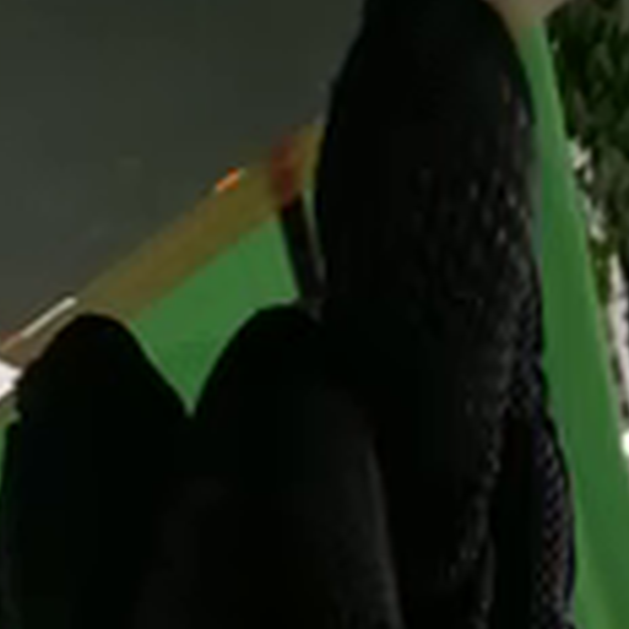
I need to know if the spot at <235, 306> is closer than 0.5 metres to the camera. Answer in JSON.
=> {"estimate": false}
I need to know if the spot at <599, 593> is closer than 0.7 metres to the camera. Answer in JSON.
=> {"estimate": false}
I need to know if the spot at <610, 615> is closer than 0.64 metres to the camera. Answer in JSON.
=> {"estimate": false}
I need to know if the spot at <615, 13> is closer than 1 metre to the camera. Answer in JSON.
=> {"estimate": false}
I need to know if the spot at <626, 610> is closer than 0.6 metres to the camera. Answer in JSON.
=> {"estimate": false}
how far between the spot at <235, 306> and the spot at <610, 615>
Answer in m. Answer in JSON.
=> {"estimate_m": 0.90}
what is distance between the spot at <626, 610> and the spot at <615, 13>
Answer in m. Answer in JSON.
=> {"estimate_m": 1.59}
